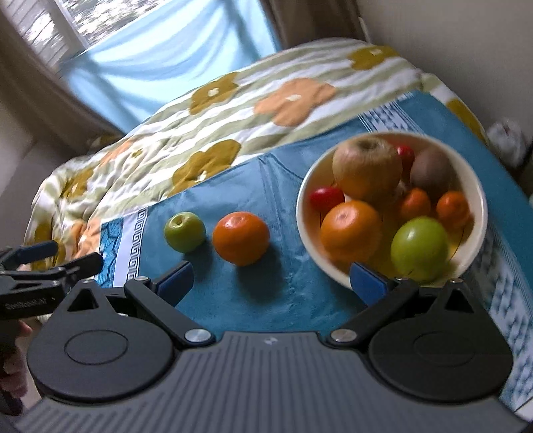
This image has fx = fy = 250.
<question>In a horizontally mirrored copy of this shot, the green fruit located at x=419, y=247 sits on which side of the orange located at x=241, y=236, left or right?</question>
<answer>Left.</answer>
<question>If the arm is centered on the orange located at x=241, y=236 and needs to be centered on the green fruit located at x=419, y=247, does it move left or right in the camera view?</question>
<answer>Right.</answer>
